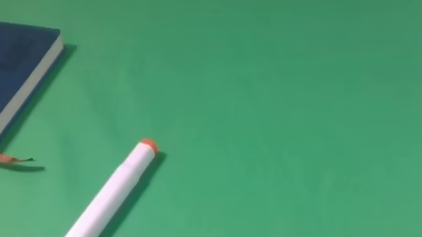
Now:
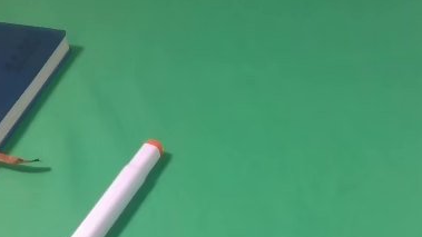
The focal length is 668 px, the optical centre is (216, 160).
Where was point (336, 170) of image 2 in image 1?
[330, 169]
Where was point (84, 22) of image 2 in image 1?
[78, 21]
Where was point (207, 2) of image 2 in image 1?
[201, 1]
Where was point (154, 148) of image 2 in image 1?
[148, 147]
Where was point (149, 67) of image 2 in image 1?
[143, 66]
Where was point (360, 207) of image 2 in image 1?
[353, 206]
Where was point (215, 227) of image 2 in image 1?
[209, 226]
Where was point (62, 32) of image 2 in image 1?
[57, 31]
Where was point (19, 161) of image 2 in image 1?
[13, 161]
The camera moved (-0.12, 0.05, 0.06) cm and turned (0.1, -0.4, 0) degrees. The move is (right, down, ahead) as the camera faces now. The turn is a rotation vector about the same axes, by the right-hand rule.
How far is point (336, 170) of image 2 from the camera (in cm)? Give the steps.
In image 1: (330, 169)
Lens distortion: small
Without the rotation = (330, 169) rotated by (-0.1, 0.4, 0) degrees = (335, 170)
Disparity in x = 335 - 336 = -1 px, too small to triangulate
Estimated depth ~ 46.7 cm
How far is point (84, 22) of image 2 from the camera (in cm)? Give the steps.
In image 1: (78, 21)
Lens distortion: small
Without the rotation = (78, 21) rotated by (-0.1, 0.4, 0) degrees = (83, 22)
Disparity in x = 83 - 84 = -1 px, too small to triangulate
Estimated depth ~ 62.1 cm
